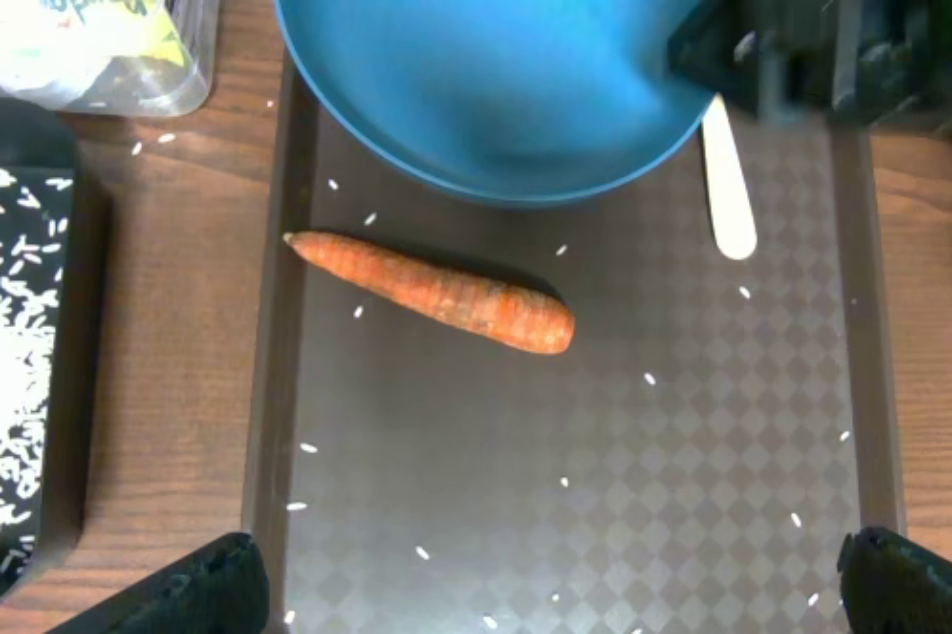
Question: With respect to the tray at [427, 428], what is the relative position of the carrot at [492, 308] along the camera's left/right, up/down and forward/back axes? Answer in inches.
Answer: right 1.2 inches, then up 2.1 inches, then back 0.4 inches

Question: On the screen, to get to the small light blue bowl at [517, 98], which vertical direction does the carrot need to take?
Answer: up

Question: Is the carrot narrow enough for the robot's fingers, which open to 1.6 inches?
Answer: yes

